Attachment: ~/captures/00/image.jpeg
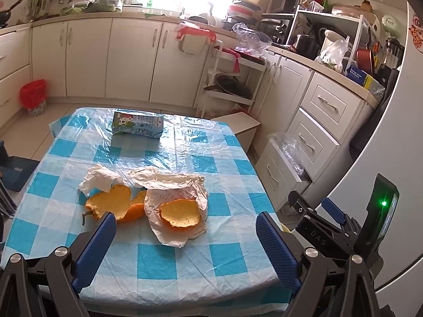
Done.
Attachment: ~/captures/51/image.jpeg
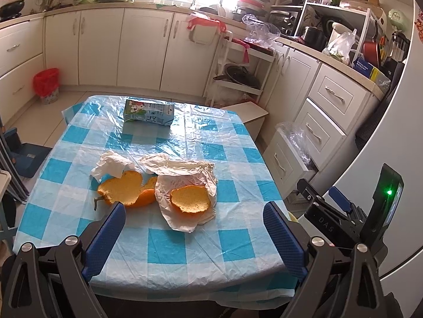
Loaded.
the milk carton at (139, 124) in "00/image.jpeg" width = 56 millimetres.
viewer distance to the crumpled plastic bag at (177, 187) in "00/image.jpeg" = 315 millimetres.
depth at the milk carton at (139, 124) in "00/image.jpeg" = 415 millimetres.
